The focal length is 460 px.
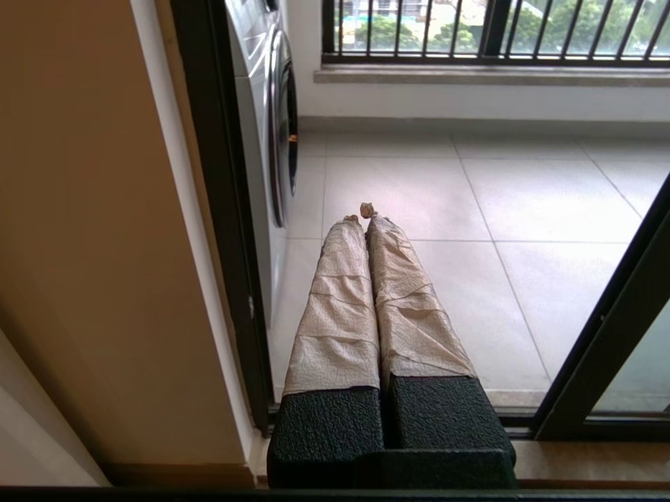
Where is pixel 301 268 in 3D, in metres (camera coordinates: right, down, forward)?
(-0.106, 0.055, 1.437)

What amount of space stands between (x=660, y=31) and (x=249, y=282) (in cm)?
214.6

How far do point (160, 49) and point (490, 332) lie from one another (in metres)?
1.109

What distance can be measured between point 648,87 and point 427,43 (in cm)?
93.9

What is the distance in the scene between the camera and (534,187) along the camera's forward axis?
1.749m

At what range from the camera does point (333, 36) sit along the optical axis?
191.2 cm

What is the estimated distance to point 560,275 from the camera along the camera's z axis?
1422mm

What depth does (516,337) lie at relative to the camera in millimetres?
1249

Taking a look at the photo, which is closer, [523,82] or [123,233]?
[123,233]

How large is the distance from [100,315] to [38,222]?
142mm

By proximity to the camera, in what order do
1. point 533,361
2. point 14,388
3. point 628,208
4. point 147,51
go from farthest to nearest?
1. point 628,208
2. point 533,361
3. point 14,388
4. point 147,51

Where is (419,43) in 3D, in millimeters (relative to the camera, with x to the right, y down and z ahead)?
(355, -873, 1921)

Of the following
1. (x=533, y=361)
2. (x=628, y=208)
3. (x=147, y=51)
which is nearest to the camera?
(x=147, y=51)

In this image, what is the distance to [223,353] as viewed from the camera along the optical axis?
2.137 feet

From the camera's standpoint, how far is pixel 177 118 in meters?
0.468

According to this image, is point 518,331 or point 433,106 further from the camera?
point 433,106

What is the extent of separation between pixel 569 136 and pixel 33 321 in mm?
2142

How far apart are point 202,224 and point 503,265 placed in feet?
3.721

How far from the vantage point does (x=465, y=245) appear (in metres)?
1.516

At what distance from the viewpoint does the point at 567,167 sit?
1852 millimetres

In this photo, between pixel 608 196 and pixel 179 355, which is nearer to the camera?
pixel 179 355

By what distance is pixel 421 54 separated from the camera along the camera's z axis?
194.1 centimetres

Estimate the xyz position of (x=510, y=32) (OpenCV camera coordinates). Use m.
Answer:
(0.719, -0.898, 1.877)
